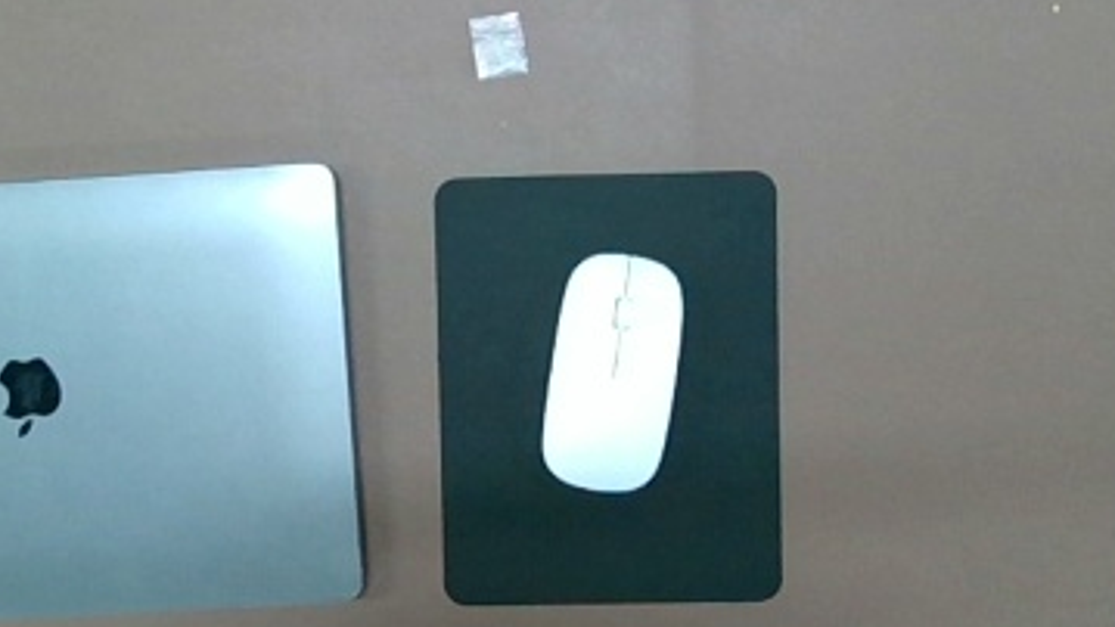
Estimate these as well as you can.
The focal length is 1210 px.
- At what distance from the camera does the small white scrap near [495, 48] appear (cm)?
- I'd say 57.5 centimetres.
- Test: the white mouse near [616, 377] width greater than 11 centimetres? True or false?
- false
- What's the end-to-end length of the white mouse near [616, 377] (cm)?
- Somewhere around 11.3 centimetres.
- How far is the closed silver laptop near [38, 398] from me, looking through this camera (cm)?
- Maybe 57.4 centimetres.
